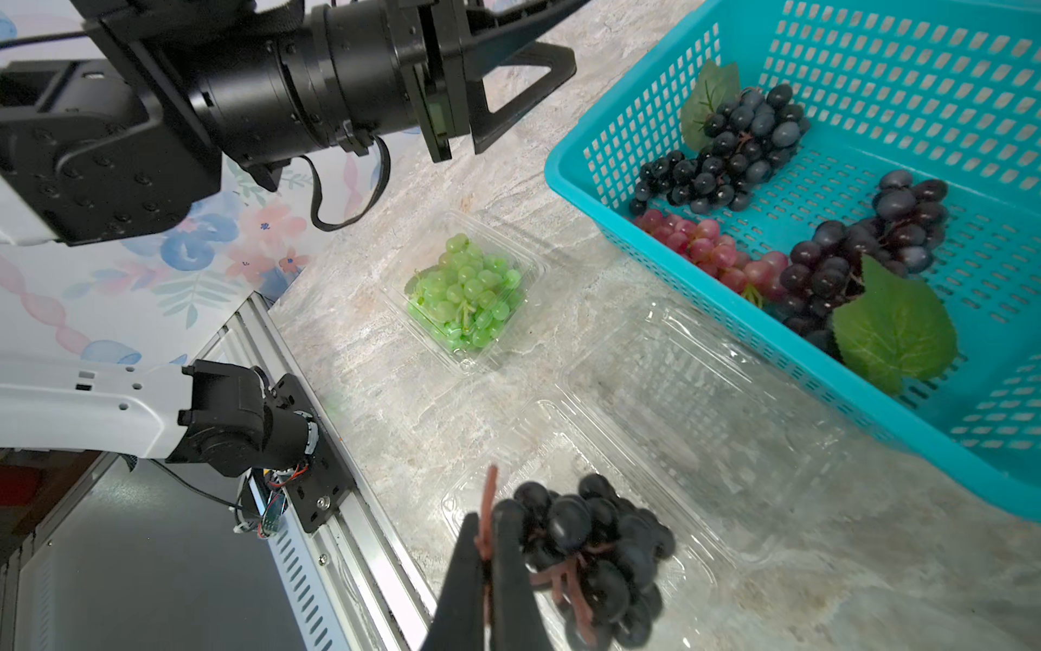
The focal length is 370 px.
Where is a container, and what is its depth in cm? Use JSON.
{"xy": [464, 353], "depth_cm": 43.4}
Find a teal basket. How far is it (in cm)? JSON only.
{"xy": [916, 80], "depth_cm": 28.2}
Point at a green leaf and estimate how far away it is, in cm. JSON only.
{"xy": [717, 87], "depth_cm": 35.8}
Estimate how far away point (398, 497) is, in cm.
39.4
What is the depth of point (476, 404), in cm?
40.3
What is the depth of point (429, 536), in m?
0.365
